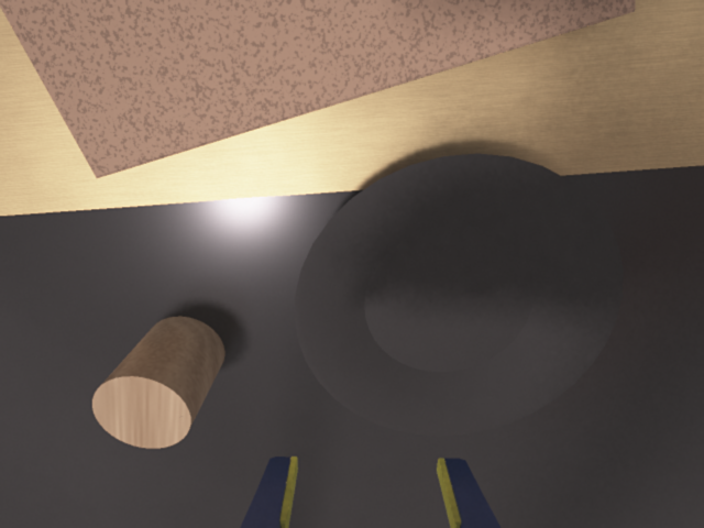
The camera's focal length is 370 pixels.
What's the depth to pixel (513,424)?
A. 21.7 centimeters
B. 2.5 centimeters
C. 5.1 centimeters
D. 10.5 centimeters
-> A
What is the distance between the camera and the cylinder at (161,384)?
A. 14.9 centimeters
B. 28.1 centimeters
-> A
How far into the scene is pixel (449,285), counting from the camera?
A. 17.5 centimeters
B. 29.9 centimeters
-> A
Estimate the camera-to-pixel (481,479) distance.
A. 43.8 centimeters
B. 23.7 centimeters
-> B
